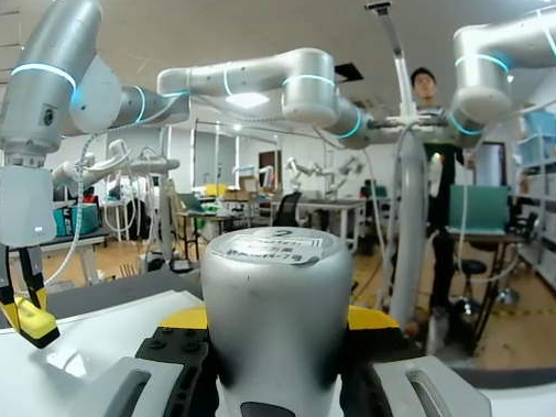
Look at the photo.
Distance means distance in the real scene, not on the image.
Estimate the distance that separates point (109,353) and point (364,191).
The distance is about 4.566 m.
Estimate the distance that separates point (285,306) and point (313,382).
The distance is about 0.038 m.
Estimate the distance that separates point (455,347) and point (292,149).
The distance is about 5.010 m.
Camera-to-point (313,382) range?
Somewhere near 0.068 m.
please estimate depth for point (285,306)
Maybe 0.062 m.
Of point (455,347) and point (109,244), which one is farther from the camera?
It's point (109,244).
